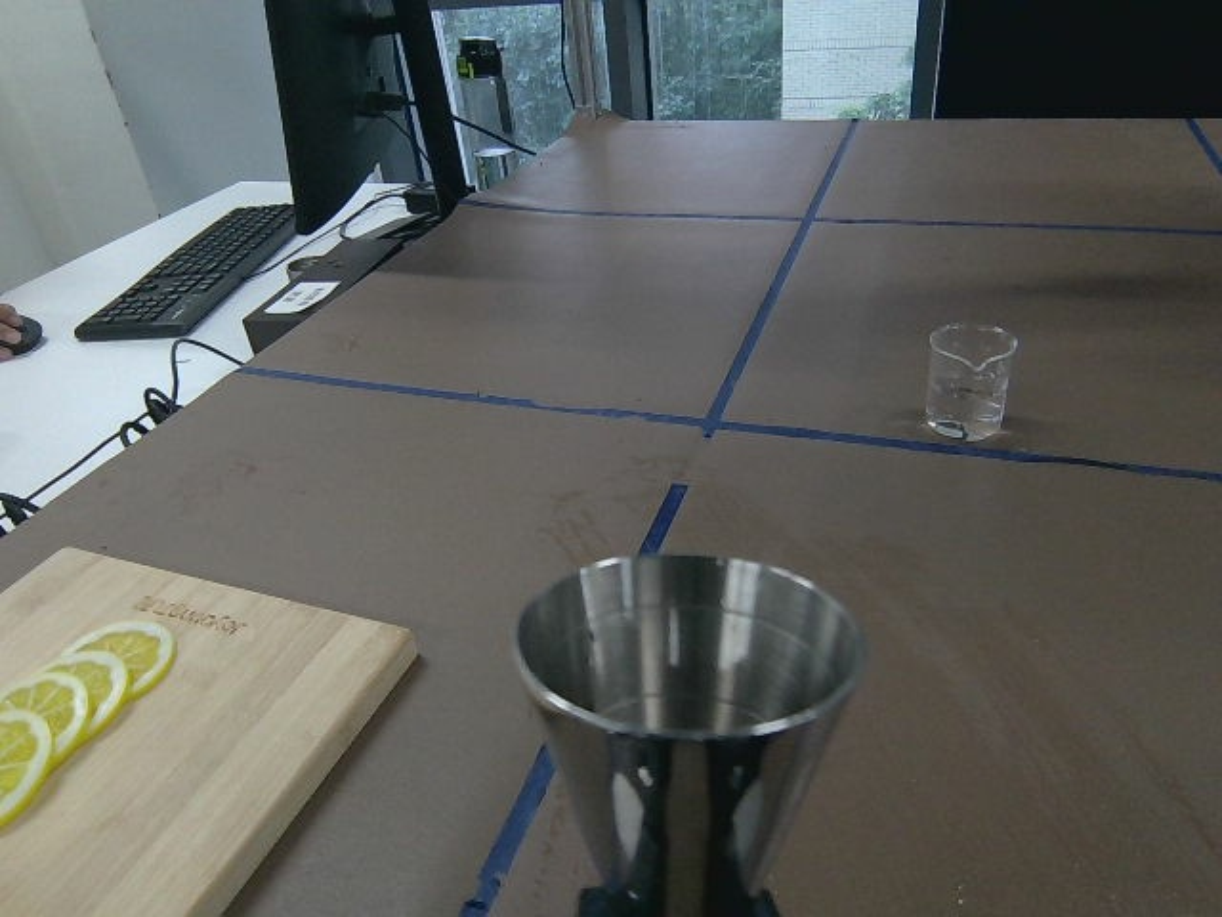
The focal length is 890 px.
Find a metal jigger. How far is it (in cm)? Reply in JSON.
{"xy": [690, 679], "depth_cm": 19.2}
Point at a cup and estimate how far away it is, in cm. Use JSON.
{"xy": [951, 405], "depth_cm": 55.3}
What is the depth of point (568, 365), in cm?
67.9
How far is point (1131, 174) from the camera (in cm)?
92.9
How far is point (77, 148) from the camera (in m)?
2.09
